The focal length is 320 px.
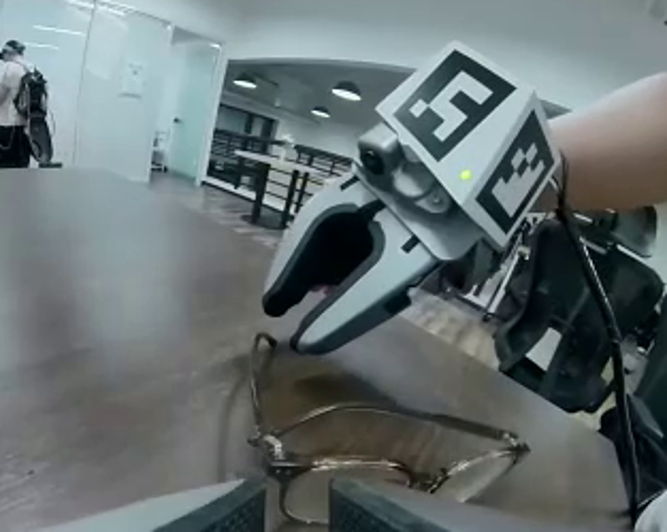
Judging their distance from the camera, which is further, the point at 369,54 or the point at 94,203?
the point at 369,54

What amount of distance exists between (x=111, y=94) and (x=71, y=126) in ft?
2.241

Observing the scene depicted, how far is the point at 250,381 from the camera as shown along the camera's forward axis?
0.197 m

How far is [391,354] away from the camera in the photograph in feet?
0.996

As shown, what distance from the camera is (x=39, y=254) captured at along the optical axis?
9.97 inches

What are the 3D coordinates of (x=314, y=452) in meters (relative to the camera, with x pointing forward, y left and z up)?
(0.161, 0.009, -0.105)

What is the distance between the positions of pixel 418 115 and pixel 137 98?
505.7cm

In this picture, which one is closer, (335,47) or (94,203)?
(94,203)

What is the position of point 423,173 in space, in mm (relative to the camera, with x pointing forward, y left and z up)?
(183, -51, 53)

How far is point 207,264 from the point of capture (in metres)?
0.358

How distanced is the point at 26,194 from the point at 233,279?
1.477ft

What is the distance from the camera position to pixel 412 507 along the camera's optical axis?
77 mm

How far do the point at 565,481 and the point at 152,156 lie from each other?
577.4cm

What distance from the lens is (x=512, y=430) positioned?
24.9 cm

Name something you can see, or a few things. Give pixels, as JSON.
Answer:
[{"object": "glasses", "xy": [433, 471]}]

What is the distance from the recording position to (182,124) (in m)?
4.945

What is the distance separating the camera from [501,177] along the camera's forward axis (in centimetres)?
15.3

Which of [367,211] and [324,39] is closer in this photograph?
[367,211]
